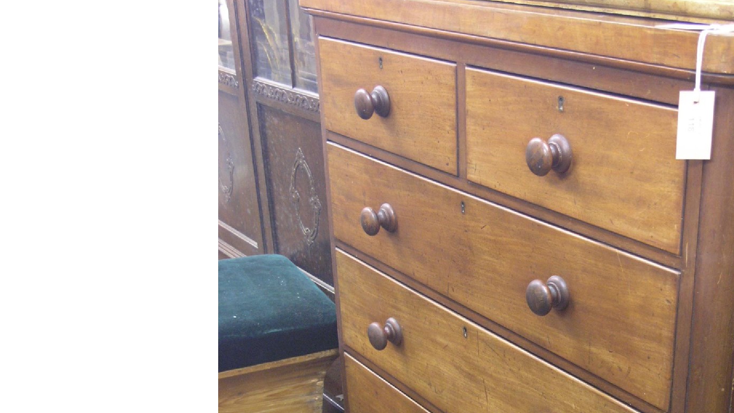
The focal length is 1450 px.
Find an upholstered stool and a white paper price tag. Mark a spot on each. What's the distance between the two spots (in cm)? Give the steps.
Upholstered stool: pixel (269, 374), depth ≈ 274.0 cm
White paper price tag: pixel (698, 98), depth ≈ 173.8 cm
Offset in the image plane ≈ 77.5 cm
Depth offset = 274.0 - 173.8 = 100.2 cm
Total distance = sqrt(offset in the image plane^2 + depth offset^2) = sqrt(77.5^2 + 100.2^2) = 126.7 cm
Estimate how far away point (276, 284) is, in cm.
288.6
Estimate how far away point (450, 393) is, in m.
2.354
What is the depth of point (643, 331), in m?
1.908
